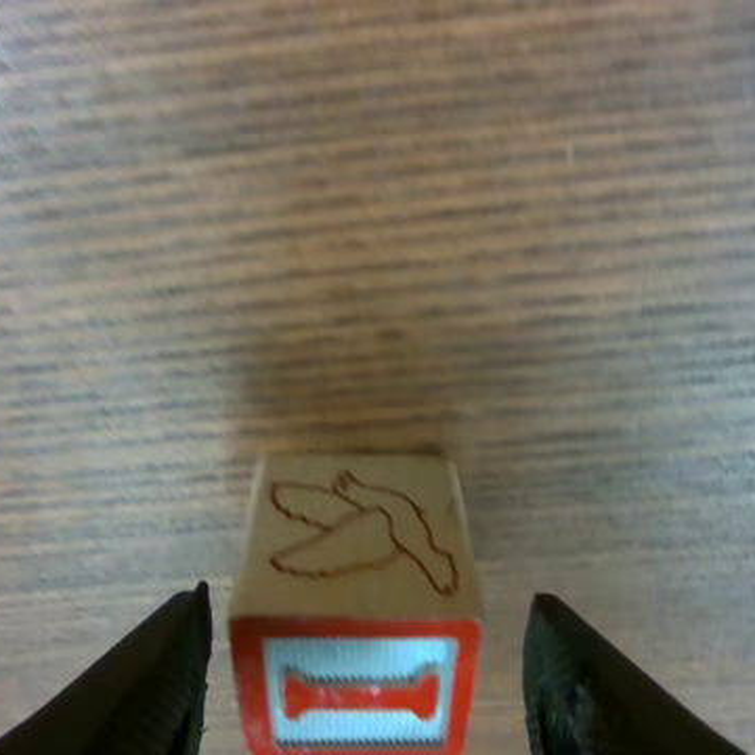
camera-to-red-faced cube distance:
3.1 inches.
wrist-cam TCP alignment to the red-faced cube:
Left: 0.0 inches, then up: 0.6 inches.
